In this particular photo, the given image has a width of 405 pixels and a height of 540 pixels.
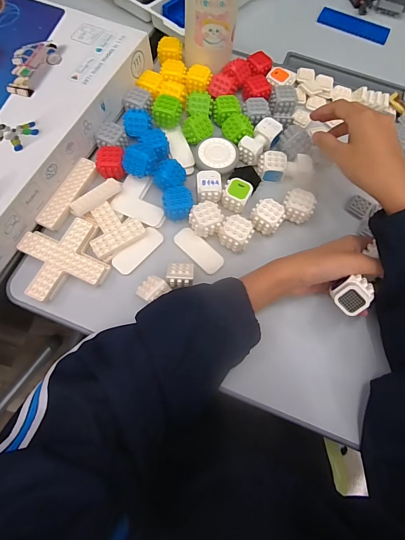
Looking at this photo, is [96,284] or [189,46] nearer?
[96,284]

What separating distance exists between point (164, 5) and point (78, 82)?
0.252 meters

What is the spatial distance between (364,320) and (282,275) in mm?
127

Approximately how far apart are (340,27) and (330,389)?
2.053ft

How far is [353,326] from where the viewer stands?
0.374 metres

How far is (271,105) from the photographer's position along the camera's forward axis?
46.0 cm

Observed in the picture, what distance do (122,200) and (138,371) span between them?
21.2 centimetres

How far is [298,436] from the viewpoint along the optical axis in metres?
0.377

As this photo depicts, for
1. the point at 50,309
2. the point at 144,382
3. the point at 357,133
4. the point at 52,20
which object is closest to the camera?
the point at 144,382

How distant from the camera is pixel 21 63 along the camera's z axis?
398mm

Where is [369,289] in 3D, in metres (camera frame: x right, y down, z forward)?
(0.164, 0.019, 0.319)

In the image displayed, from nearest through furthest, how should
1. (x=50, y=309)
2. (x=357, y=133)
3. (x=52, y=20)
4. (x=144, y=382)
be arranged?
1. (x=144, y=382)
2. (x=357, y=133)
3. (x=50, y=309)
4. (x=52, y=20)

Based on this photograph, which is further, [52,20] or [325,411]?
[52,20]

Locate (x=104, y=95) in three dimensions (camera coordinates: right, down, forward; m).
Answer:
(-0.127, -0.226, 0.397)

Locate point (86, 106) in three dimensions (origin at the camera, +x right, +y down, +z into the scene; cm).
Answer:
(-14.4, -20.3, 38.0)

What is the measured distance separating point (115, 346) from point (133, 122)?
29.0 cm

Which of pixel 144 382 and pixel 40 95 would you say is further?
pixel 40 95

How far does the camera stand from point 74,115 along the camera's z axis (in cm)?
37.4

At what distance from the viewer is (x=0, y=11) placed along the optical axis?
433 mm

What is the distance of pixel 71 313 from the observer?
356mm

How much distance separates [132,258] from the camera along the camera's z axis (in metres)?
0.377

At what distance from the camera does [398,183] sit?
296mm

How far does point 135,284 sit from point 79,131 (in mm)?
201
